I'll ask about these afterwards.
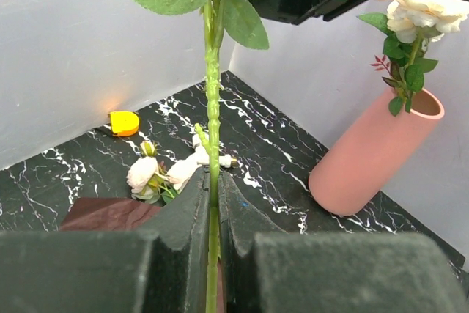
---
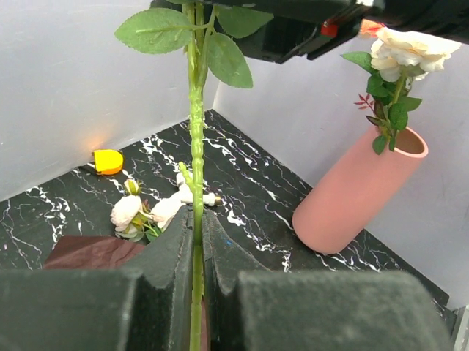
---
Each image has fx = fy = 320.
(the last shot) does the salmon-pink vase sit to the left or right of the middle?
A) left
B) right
B) right
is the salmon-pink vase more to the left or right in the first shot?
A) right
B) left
A) right
